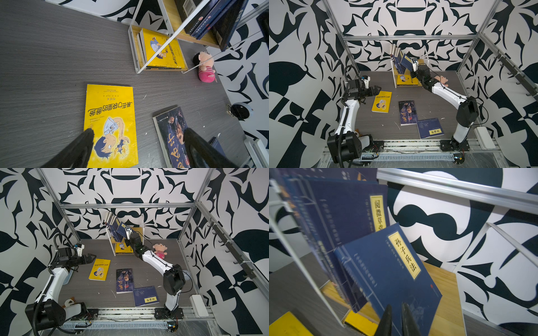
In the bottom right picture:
Are the gripper fingertips closer than 3 inches to the navy book seen at (389, 270)? Write 1 for yes and 0 for no.
1
